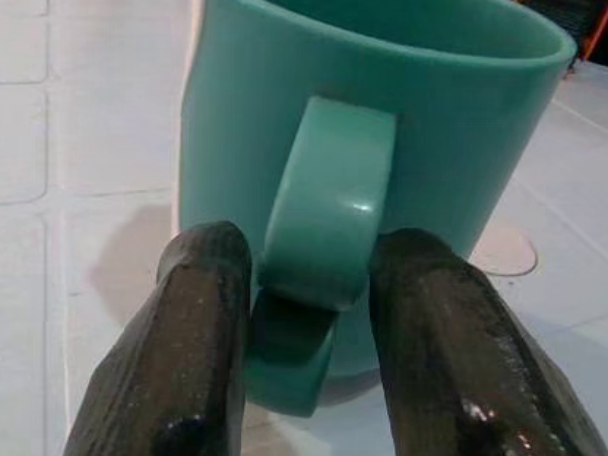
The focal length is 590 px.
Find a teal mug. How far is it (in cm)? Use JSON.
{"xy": [367, 94], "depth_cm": 9.8}
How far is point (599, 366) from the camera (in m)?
0.18
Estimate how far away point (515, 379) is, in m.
0.06
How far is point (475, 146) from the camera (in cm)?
10.9
